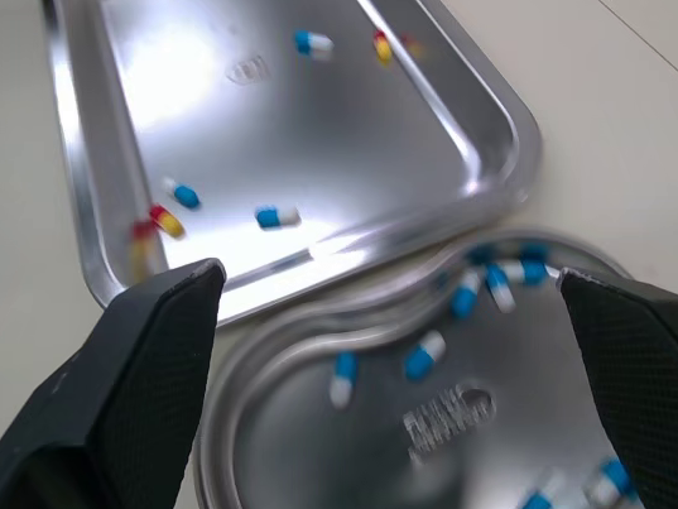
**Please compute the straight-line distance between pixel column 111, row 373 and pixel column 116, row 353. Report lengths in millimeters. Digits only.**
4

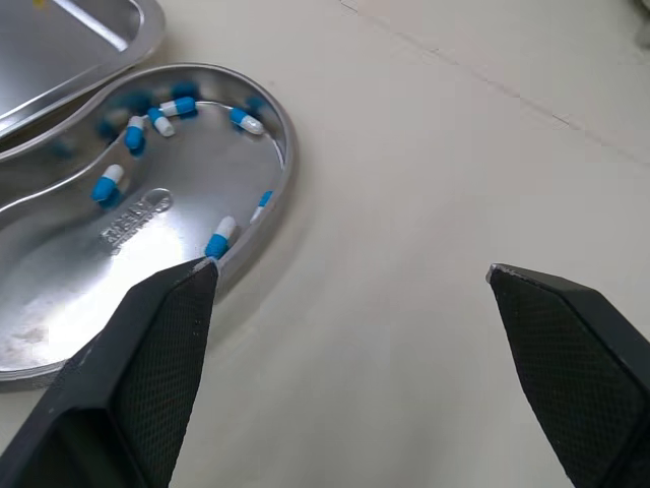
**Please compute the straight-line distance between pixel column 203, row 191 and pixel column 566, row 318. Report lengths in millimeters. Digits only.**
171

